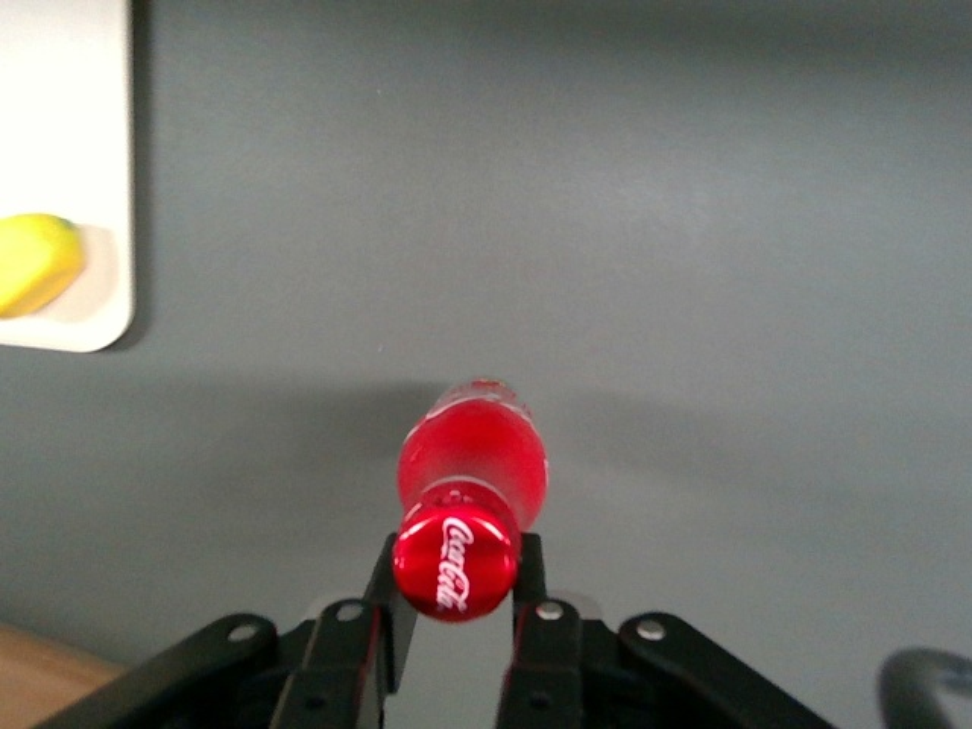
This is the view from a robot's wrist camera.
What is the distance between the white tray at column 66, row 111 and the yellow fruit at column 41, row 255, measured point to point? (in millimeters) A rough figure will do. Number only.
100
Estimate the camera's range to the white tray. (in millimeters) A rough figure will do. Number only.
383
